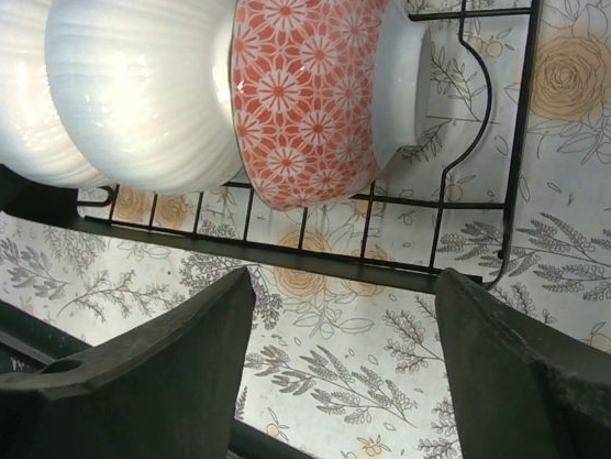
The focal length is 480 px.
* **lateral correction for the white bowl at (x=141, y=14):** left
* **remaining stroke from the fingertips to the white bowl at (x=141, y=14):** 0.09 meters
